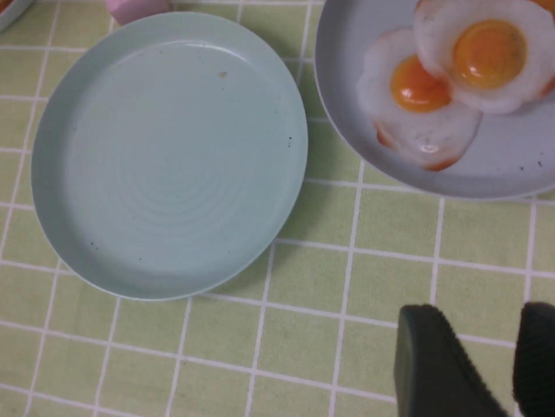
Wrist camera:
Measured from the camera, the surface at (527, 55) is 29.6 centimetres away.
Measured from the camera, the surface at (442, 132) is 30.7 centimetres away.
Measured from the camera, the surface at (362, 367) is 29.6 centimetres away.
Measured from the camera, the surface at (392, 274) is 30.4 centimetres away.
Measured from the camera, the surface at (14, 303) is 35.3 centimetres away.
Measured from the camera, the surface at (340, 285) is 30.9 centimetres away.
The surface at (340, 285) and the surface at (392, 274) are 3.1 centimetres apart.
The straight-line distance between the surface at (362, 367) and the surface at (442, 132) is 14.2 centimetres.
